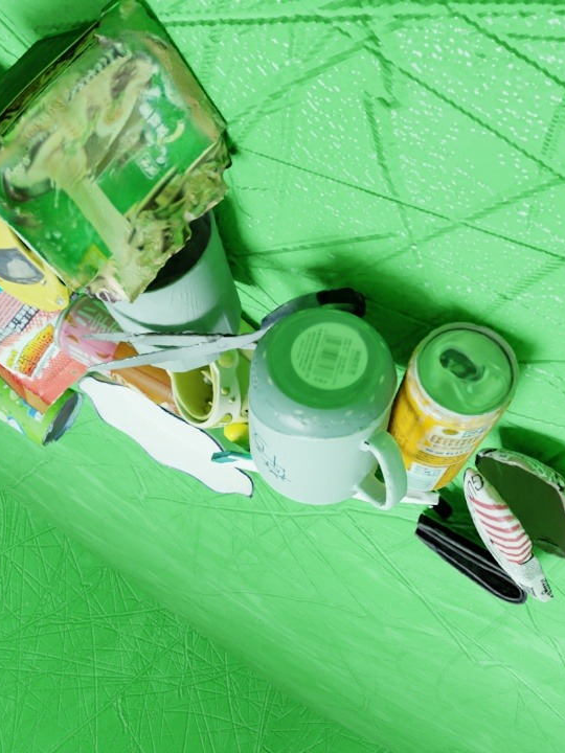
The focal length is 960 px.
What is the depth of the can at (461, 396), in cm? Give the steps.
Opposite edges: (509, 344), (408, 485)
Physical size ~ 10.3 cm
Apparent size = sqrt((509 - 408)**2 + (485 - 344)**2) = 173 px
Distance = focal length * physical size / apparent size = 960 * 10.3 / 173 = 57.2 cm
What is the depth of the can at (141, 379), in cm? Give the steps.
Opposite edges: (58, 319), (171, 381)
Physical size ~ 10.8 cm
Apparent size = sqrt((171 - 58)**2 + (381 - 319)**2) = 129 px
Distance = focal length * physical size / apparent size = 960 * 10.8 / 129 = 80.4 cm
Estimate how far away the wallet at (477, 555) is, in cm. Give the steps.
Opposite edges: (418, 521), (527, 599)
Physical size ~ 10.7 cm
Apparent size = sqrt((527 - 418)**2 + (599 - 521)**2) = 134 px
Distance = focal length * physical size / apparent size = 960 * 10.7 / 134 = 76.7 cm
